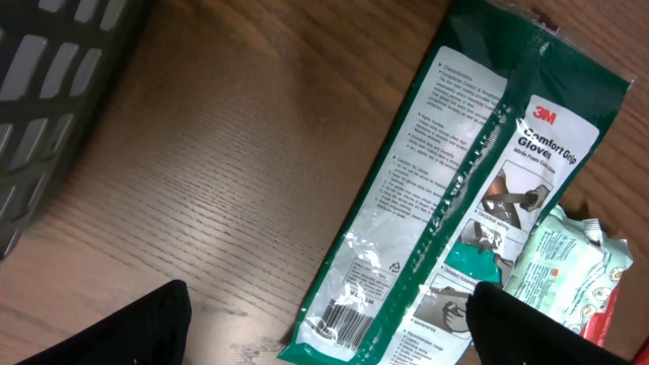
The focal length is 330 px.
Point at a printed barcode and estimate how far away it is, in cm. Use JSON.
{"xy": [343, 325], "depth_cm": 25.1}
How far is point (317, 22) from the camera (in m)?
0.214
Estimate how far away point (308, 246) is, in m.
0.249
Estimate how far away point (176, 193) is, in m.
0.231
